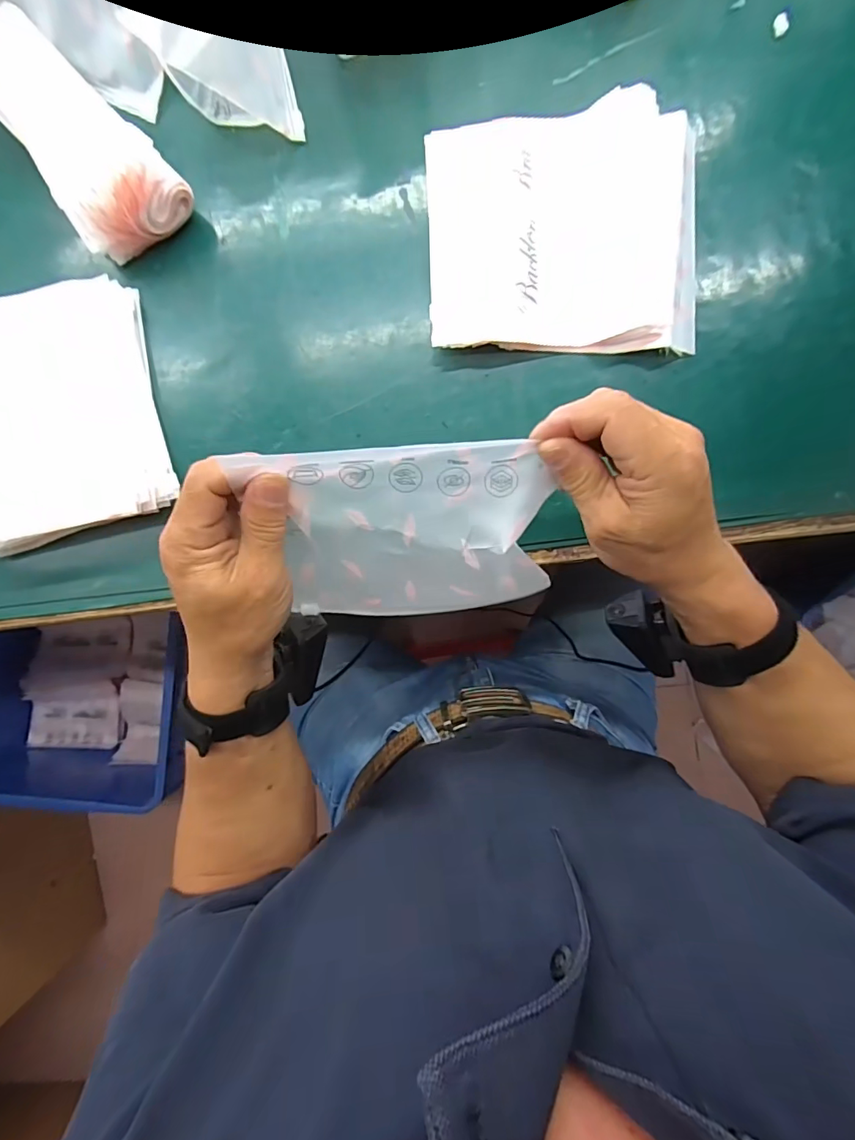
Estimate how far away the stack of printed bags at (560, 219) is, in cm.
38.5
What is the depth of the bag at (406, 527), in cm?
29.3
